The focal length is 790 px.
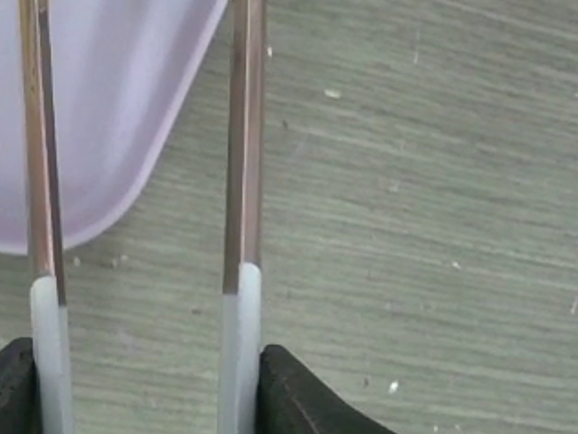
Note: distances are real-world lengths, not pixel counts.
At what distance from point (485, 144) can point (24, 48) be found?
136mm

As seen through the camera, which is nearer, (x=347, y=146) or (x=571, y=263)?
(x=347, y=146)

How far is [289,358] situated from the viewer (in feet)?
0.43

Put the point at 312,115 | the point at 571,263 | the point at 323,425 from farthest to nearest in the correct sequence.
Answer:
the point at 571,263 > the point at 312,115 > the point at 323,425

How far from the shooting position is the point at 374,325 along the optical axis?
24.4 centimetres

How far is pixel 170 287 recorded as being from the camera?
0.23 m

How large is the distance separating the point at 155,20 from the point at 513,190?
4.64 inches

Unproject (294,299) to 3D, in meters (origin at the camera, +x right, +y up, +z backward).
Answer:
(0.001, -0.025, -0.236)

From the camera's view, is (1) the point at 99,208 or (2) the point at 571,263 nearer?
(1) the point at 99,208

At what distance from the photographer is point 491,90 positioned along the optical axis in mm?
244

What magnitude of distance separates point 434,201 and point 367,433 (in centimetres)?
15.1

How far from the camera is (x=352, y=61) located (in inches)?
9.11

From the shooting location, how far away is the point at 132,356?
22.4 cm

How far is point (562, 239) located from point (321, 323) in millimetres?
79

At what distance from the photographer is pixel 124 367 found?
22.4 cm

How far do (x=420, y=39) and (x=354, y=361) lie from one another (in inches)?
3.79

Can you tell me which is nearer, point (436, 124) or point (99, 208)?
point (99, 208)

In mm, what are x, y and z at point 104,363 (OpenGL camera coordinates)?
(-53, -43, -222)

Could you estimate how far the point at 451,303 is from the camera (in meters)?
0.25

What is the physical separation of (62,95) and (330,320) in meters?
0.10

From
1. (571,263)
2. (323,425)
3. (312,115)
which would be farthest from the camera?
(571,263)

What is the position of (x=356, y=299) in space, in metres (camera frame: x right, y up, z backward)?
(0.019, -0.025, -0.241)

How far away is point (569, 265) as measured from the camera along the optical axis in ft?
0.85
